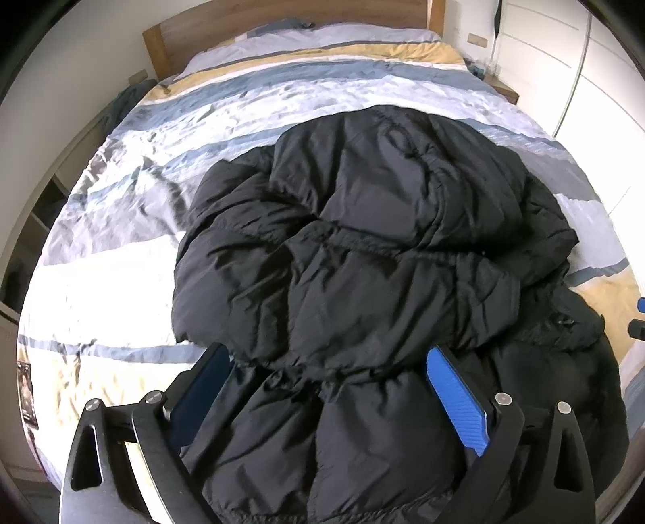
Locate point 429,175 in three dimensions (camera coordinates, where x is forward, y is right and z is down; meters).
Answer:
(0.173, 0.081, -0.078)

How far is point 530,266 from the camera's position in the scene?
191mm

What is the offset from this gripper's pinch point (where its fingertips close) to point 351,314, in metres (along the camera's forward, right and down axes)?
(0.039, 0.017, -0.007)

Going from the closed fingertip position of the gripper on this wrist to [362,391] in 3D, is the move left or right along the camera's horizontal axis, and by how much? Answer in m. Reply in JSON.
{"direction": "right", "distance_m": 0.025}

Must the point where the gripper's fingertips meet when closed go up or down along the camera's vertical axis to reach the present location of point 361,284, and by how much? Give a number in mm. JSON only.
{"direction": "up", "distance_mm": 27}

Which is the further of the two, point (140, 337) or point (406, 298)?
point (140, 337)

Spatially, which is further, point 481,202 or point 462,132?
point 462,132

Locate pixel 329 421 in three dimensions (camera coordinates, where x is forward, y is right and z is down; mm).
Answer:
(158, 1, 107)

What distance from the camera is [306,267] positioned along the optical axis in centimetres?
19.2

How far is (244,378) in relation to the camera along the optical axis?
0.18 m

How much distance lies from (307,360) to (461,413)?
12.0 cm

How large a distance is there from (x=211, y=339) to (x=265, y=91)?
734 mm

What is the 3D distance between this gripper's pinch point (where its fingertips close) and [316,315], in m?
0.04

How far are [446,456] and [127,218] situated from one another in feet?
1.91

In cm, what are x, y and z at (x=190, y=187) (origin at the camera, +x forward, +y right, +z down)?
(38.5, -25.1, -15.9)

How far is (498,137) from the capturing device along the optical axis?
1.375ft

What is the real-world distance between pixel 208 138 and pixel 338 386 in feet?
1.91

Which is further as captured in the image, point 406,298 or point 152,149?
point 152,149

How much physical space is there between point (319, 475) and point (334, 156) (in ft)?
0.94

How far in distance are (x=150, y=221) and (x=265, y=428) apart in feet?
1.27

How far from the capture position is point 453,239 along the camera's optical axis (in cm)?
17.4

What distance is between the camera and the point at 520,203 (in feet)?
0.74

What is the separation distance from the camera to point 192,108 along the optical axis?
60.4cm

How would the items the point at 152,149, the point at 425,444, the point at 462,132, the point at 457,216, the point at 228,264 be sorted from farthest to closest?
the point at 152,149 > the point at 462,132 > the point at 228,264 > the point at 457,216 > the point at 425,444

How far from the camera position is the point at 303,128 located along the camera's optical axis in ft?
0.87

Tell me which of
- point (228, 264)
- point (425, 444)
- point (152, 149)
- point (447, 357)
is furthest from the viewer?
point (152, 149)

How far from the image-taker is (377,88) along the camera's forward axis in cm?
56.2
